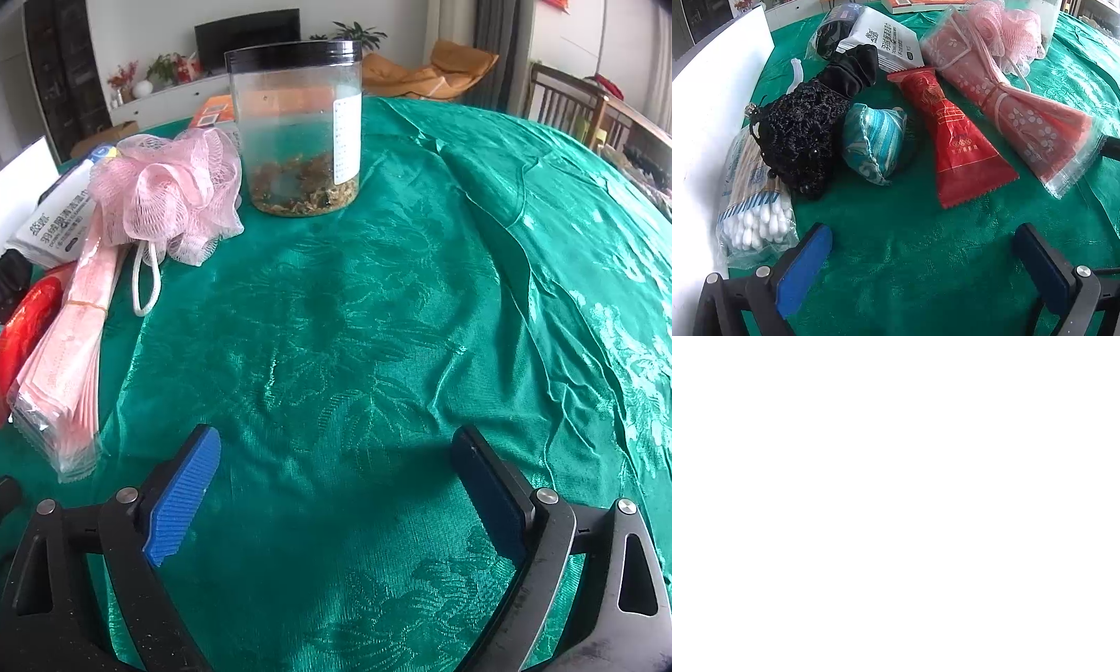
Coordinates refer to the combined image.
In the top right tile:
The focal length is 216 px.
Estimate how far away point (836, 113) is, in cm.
10.4
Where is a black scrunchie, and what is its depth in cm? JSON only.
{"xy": [852, 70], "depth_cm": 13.4}
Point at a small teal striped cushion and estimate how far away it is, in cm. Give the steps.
Position in the image: (873, 143)
Opposite edges: (866, 179), (877, 109)
Size in pixels = √((877 − 866)² + (179 − 109)²) = 71 px
Physical size ≈ 3.9 cm
Distance from the camera = focal length × physical size / size in pixels = 216 × 3.9 / 71 = 11.9 cm
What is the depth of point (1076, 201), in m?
0.118
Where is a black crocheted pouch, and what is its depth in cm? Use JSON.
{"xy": [800, 136], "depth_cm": 8.8}
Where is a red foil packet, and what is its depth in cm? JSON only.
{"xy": [954, 140], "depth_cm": 11.1}
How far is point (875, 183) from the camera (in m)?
0.123
